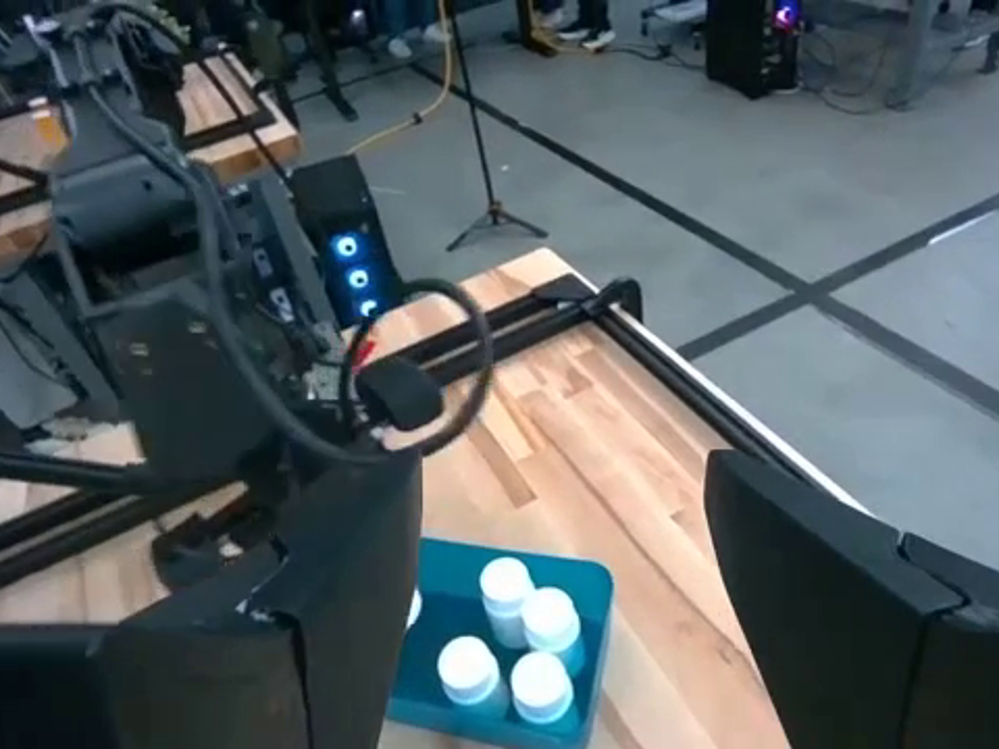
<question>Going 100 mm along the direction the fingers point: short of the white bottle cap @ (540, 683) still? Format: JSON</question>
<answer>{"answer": true}</answer>
